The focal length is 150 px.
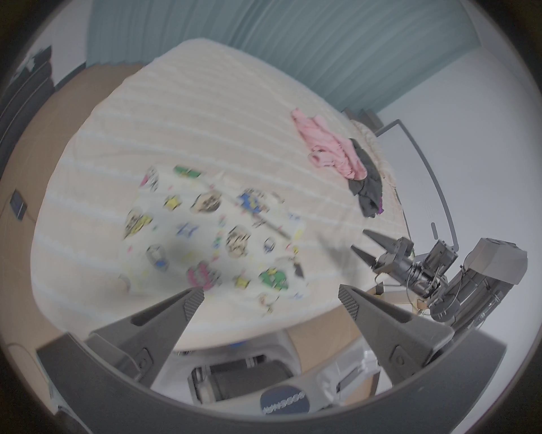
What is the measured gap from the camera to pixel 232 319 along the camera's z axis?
0.670ft

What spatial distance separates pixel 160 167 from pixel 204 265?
0.606 ft

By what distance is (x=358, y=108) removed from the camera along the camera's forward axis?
1.432m

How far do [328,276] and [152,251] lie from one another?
37.7 cm

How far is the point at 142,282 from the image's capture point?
5.85 inches

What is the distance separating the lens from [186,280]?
17.2 cm

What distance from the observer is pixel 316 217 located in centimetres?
39.8

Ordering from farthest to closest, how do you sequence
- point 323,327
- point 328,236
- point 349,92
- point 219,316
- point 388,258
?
1. point 349,92
2. point 323,327
3. point 328,236
4. point 388,258
5. point 219,316

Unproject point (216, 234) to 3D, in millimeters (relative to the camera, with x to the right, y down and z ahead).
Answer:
(-77, 26, 206)

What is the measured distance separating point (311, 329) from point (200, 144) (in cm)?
109.3

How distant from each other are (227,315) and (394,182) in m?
1.719

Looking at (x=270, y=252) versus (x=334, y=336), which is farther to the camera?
(x=334, y=336)

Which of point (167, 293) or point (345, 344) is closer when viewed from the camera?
point (167, 293)

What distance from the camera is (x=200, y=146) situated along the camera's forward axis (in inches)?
11.13

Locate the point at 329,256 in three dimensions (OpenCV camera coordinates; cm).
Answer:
(16.1, 10.6, 37.4)

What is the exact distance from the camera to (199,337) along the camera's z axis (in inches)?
6.73

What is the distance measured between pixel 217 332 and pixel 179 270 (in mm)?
118

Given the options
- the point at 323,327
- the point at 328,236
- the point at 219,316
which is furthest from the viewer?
the point at 323,327

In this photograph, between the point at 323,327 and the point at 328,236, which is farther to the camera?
the point at 323,327

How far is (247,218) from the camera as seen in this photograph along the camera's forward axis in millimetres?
255

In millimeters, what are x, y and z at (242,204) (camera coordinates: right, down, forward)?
(-48, -22, 254)

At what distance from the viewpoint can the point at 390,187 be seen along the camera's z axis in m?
1.158

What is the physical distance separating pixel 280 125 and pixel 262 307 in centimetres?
54.5
